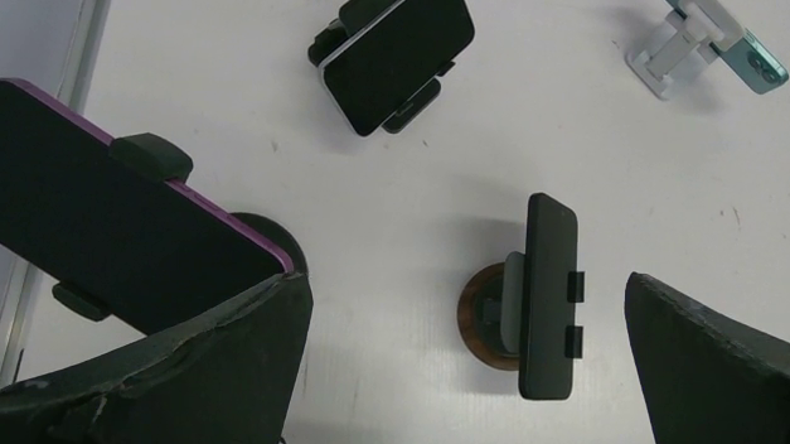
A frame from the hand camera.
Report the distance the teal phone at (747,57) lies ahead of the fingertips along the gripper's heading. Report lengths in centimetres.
33.9 centimetres ahead.

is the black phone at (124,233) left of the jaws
Yes

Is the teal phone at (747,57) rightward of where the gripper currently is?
Yes

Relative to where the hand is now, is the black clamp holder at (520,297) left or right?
Right for the black clamp holder at (520,297).

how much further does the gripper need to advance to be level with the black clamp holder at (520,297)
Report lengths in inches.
4.7 inches.

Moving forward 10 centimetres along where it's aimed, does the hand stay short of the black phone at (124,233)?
No

